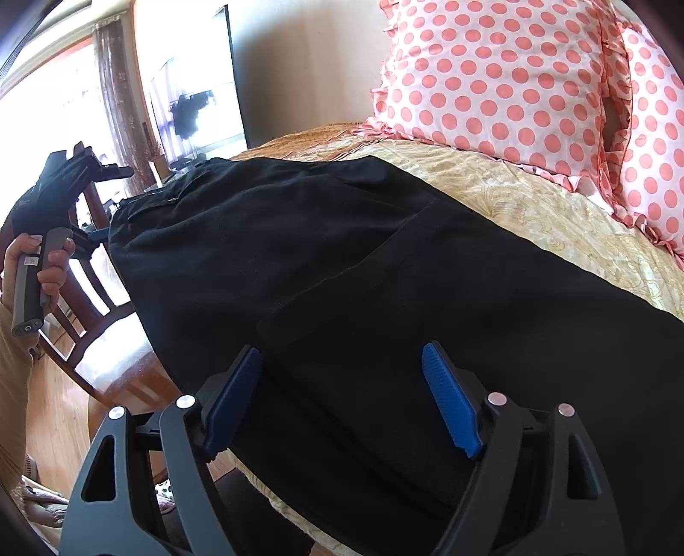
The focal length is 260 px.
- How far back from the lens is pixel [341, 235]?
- Approx. 18.1 cm
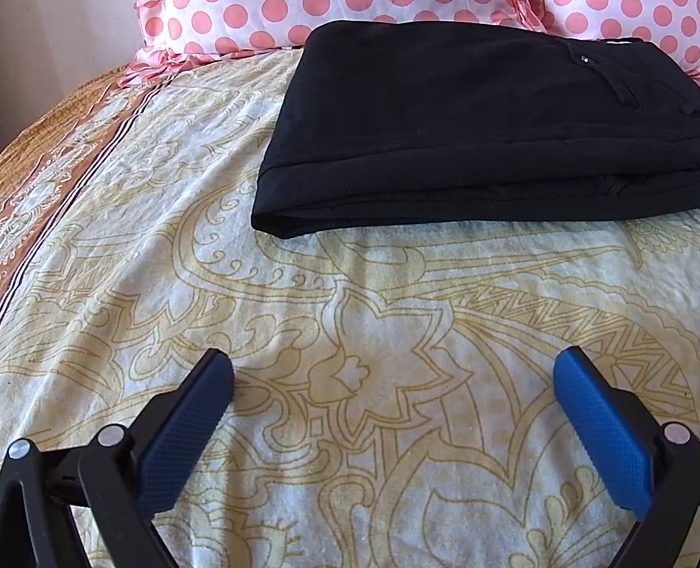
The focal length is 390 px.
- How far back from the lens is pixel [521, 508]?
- Approx. 8.4 cm
